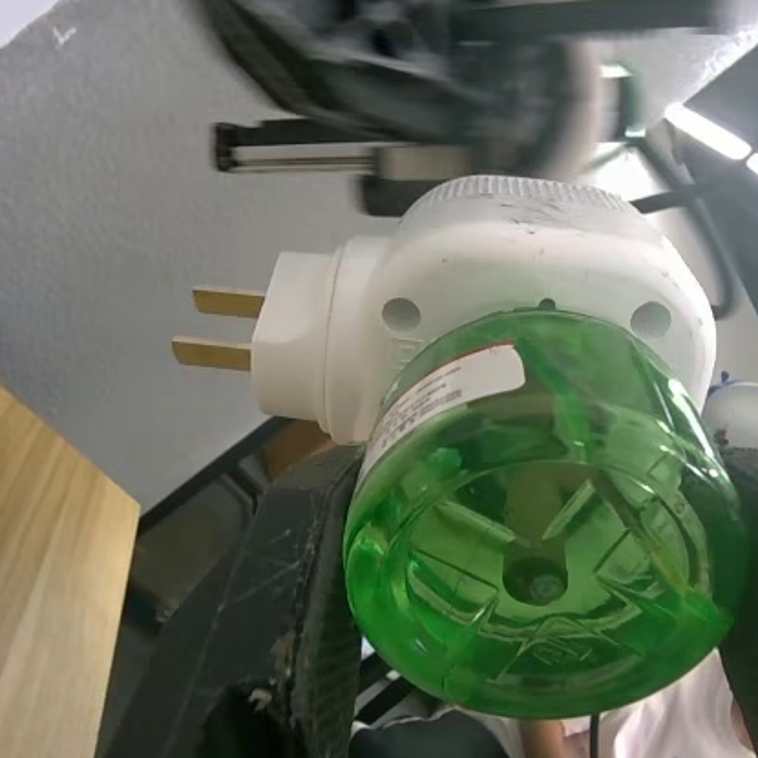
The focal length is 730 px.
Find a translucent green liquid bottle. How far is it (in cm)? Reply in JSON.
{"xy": [547, 545], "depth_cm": 7.4}
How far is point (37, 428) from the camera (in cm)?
46.1
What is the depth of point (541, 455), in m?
0.07
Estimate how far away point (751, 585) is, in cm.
7.6
